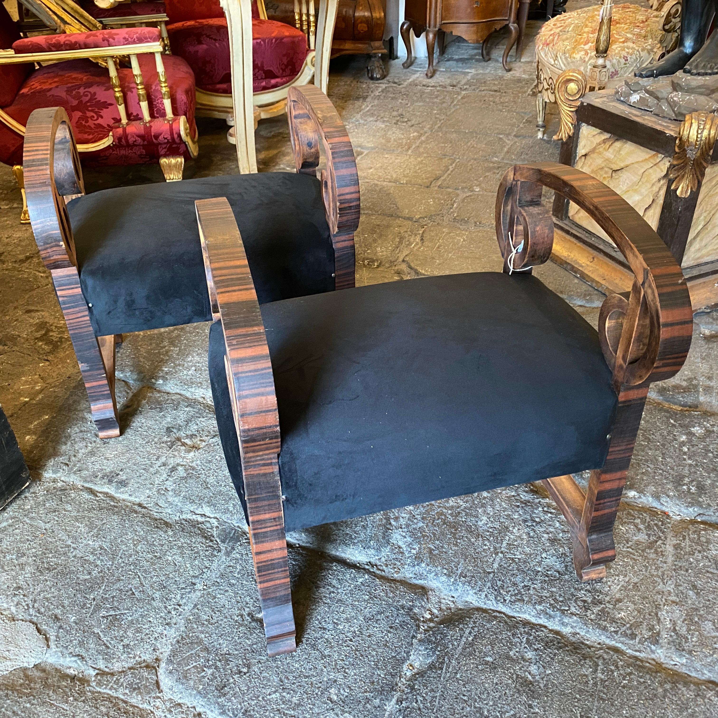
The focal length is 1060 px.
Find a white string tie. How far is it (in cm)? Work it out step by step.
Position in the image: (513, 255)
Opposite edges: (510, 232), (517, 271)
Size in pixels = √((517 − 510)² + (271 − 232)²) = 40 px
Physical size ≈ 5.9 cm
Distance from the camera = focal length × physical size / size in pixels = 1060 × 5.9 / 40 = 156.3 cm
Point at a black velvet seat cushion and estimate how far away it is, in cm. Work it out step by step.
Position in the image: (424, 393)
Opposite edges: (217, 416), (608, 372)
Size in pixels = √((608 − 217)² + (416 − 372)²) = 393 px
Physical size ≈ 51.5 cm
Distance from the camera = focal length × physical size / size in pixels = 1060 × 51.5 / 393 = 138.9 cm
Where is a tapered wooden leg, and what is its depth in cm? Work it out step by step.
Position in the image: (269, 550)
Opposite edges: (258, 456), (282, 653)
Size in pixels = √((282 − 258)² + (653 − 456)²) = 198 px
Physical size ≈ 26.0 cm
Distance from the camera = focal length × physical size / size in pixels = 1060 × 26.0 / 198 = 139.2 cm
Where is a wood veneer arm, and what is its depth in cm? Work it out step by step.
Position in the image: (252, 413)
Opposite edges: (219, 201), (288, 650)
Size in pixels = √((288 − 219)² + (650 − 201)²) = 454 px
Physical size ≈ 56.1 cm
Distance from the camera = focal length × physical size / size in pixels = 1060 × 56.1 / 454 = 131.0 cm
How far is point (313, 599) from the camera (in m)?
1.573
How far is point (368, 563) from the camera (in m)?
1.634
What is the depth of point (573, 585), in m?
1.586
